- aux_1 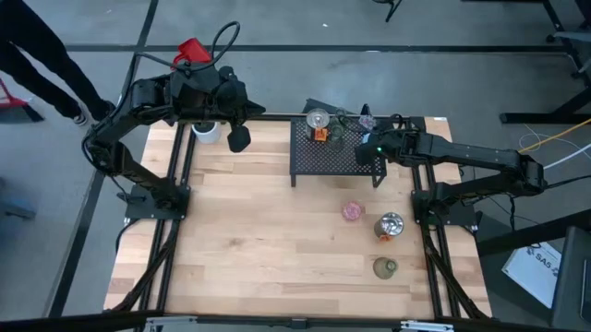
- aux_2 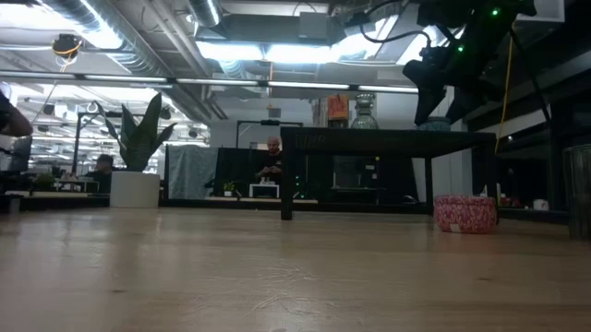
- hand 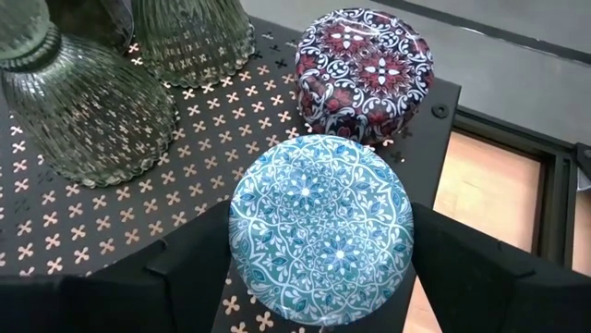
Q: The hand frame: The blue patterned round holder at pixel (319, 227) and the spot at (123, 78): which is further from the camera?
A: The spot at (123, 78)
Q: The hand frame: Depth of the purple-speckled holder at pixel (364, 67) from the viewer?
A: 12.9cm
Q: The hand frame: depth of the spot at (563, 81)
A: 138.3cm
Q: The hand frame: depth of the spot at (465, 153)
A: 31.1cm
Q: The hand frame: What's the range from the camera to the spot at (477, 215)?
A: 28.6cm
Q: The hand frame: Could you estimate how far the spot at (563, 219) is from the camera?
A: 26.8cm
